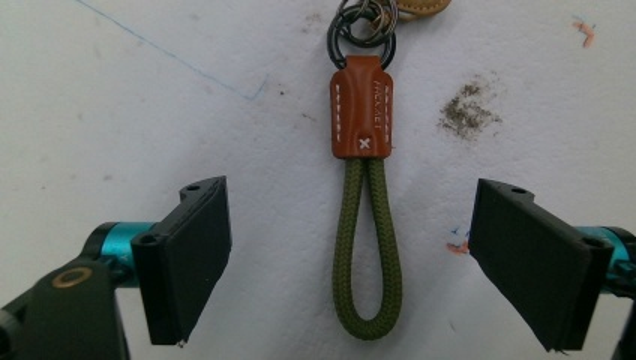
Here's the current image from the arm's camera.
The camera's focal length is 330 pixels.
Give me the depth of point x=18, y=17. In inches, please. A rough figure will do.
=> 6 inches
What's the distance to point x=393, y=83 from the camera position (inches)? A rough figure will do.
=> 5 inches
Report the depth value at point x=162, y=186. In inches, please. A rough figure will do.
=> 5 inches
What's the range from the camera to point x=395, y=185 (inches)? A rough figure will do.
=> 5 inches
